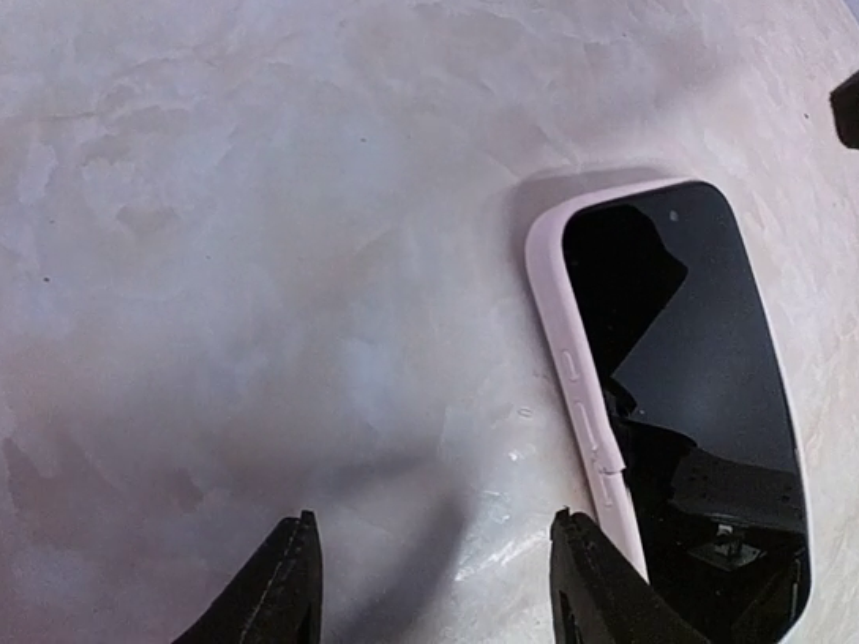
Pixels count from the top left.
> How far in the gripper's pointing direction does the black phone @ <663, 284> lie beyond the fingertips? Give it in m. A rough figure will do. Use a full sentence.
To be level with the black phone @ <663, 284>, the gripper must still advance 0.05 m.
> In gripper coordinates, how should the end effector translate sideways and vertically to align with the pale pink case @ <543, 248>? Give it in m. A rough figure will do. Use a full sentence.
In gripper coordinates, pointing the fingers straight at the pale pink case @ <543, 248> calls for a shift of 0.02 m right and 0.04 m up.
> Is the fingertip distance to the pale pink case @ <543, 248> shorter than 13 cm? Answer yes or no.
Yes.
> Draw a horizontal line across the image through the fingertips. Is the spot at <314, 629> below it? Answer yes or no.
Yes.
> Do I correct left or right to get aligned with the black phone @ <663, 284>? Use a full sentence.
From the hand's current position, the black phone @ <663, 284> is to the right.
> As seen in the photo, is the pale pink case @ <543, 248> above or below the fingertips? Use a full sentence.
In the photo, the pale pink case @ <543, 248> is above the fingertips.
